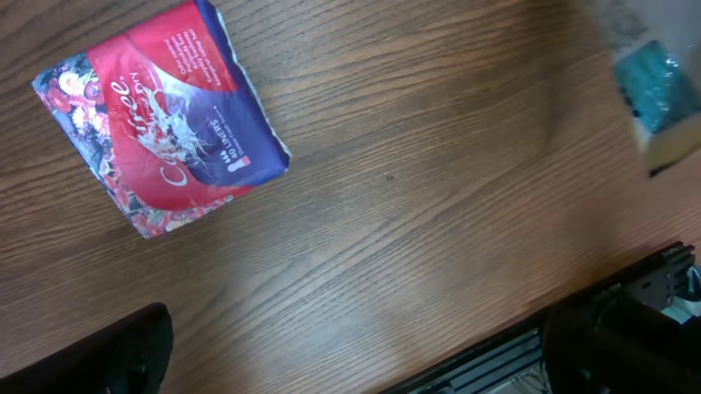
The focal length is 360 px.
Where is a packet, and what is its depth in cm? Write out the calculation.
Location: (151, 102)
Edges: (119, 35), (207, 213)
Size in the image = √((207 - 119)² + (213 - 35)²) = 199 px
Real size ≈ 12.6 cm
Depth = focal length × real size / size in the image = 360 × 12.6 / 199 = 22.8 cm
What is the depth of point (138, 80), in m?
0.225
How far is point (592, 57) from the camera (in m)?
0.375
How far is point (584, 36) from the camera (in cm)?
36.6
